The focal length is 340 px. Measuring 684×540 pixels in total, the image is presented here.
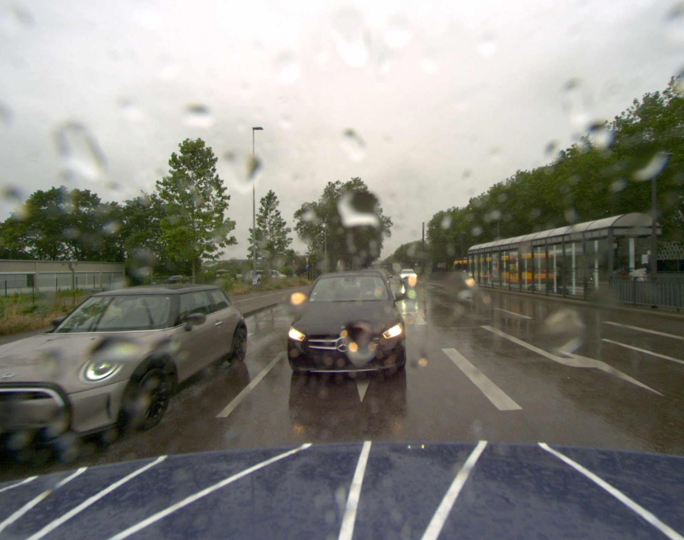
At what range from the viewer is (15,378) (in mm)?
3304

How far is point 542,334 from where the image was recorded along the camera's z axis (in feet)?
25.8

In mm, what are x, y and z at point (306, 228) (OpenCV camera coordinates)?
(-6223, -7837, 64407)

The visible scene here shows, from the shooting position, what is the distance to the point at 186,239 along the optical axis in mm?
18755

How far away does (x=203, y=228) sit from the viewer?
19.7 metres

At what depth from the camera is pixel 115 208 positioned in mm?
60587

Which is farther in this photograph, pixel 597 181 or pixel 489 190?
pixel 489 190

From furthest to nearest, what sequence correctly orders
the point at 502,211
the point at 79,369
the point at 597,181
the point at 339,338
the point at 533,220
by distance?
the point at 502,211 → the point at 533,220 → the point at 597,181 → the point at 339,338 → the point at 79,369

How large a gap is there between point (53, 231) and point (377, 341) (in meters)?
71.1

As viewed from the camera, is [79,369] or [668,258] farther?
[668,258]

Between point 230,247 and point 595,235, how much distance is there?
18001 millimetres

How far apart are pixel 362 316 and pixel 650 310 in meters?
9.97

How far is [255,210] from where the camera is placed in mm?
25934

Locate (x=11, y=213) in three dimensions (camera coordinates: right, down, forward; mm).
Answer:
(-54893, -9562, 62078)

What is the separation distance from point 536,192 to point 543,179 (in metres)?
1.99

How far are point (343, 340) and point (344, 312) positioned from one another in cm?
102

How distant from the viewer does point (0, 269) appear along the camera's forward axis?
39509 mm

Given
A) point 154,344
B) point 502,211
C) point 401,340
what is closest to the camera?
point 154,344

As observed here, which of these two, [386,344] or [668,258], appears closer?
[386,344]

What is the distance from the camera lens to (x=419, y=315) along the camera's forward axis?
38.7 ft

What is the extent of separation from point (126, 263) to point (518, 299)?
55.5m

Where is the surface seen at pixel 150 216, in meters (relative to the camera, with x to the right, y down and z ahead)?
(-34.07, -9.55, 64.61)

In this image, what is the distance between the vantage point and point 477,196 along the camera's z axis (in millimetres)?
65580
